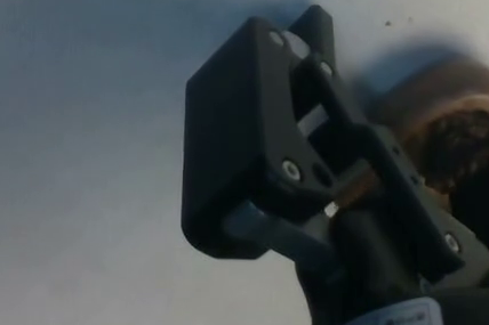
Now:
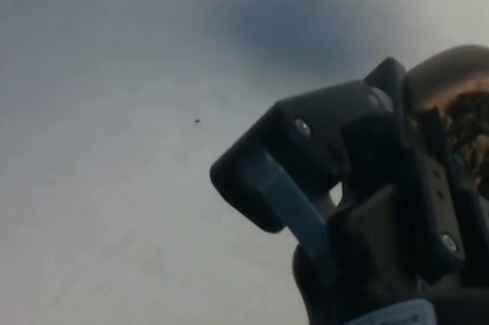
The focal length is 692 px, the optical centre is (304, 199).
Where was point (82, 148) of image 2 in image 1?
[170, 191]
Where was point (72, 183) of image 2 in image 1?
[151, 227]
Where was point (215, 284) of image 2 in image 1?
out of view
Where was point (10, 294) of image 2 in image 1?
out of view
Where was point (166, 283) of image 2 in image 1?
out of view
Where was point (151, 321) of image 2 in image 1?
out of view
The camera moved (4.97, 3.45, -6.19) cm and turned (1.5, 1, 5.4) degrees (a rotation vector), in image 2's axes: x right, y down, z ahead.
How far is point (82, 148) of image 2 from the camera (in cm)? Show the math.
In image 1: (170, 191)
Lens distortion: small
Without the rotation = (170, 191) rotated by (-1.5, -1, -5.4) degrees = (158, 222)
Disparity in x = 158 - 82 = 76 px
Pixels from centre = 158 - 304 = -146 px
Depth = (focal length × move right - pixels from centre × move ahead) / disparity = (692 × 4.97 - (-146) × (-6.19)) / 76 = (3439.24 - 903.74) / 76 = 2535.5 / 76 = 33.4 cm
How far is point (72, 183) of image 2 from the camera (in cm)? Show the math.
In image 1: (151, 227)
Lens distortion: small
Without the rotation = (151, 227) rotated by (-1.5, -1, -5.4) degrees = (142, 260)
Disparity in y = 260 - 183 = 77 px
Pixels from centre = 260 - 199 = 61 px
Depth = (focal length × move down - pixels from centre × move ahead) / disparity = (692 × 3.45 - 61 × (-6.19)) / 77 = (2387.4 - (-377.59)) / 77 = 2764.99 / 77 = 35.9 cm
